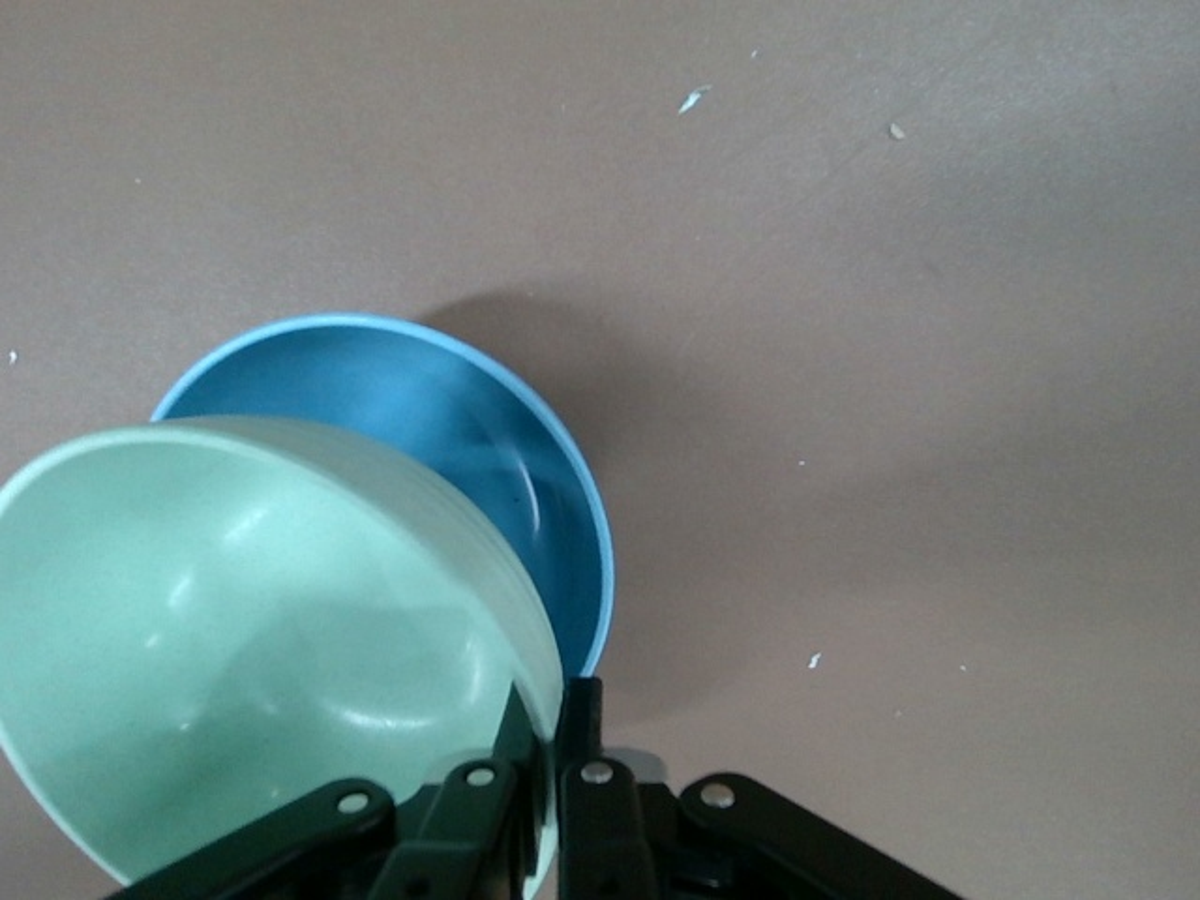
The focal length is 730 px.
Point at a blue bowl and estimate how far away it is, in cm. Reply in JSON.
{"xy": [469, 469], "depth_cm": 22.2}
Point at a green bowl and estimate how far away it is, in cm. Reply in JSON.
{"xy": [263, 640], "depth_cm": 17.4}
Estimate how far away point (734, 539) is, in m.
0.238
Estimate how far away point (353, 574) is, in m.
0.172
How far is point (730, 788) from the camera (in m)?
0.109
